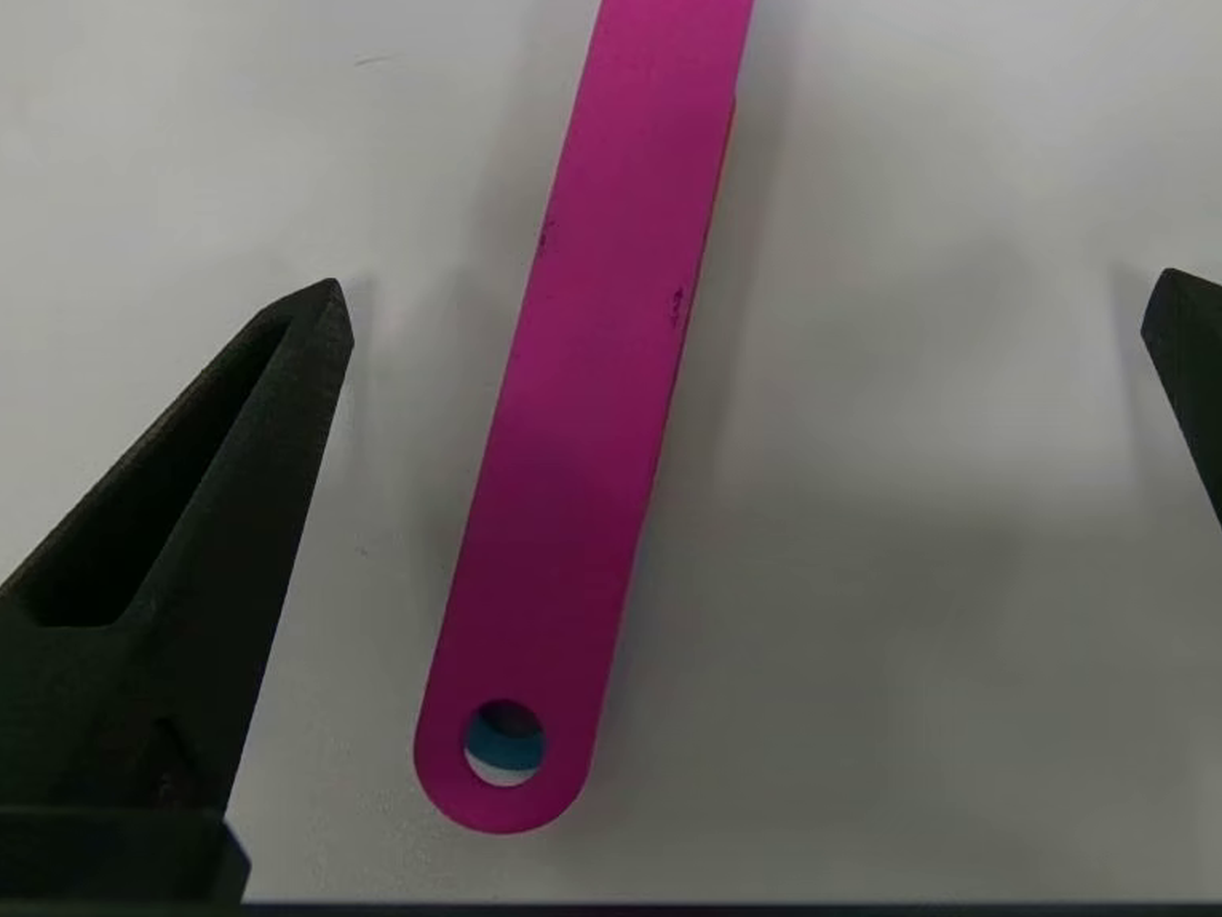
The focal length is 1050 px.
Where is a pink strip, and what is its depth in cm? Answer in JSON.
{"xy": [566, 480], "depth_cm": 12.4}
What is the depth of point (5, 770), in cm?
6.7
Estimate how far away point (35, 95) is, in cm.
15.7
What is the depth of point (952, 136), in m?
0.151
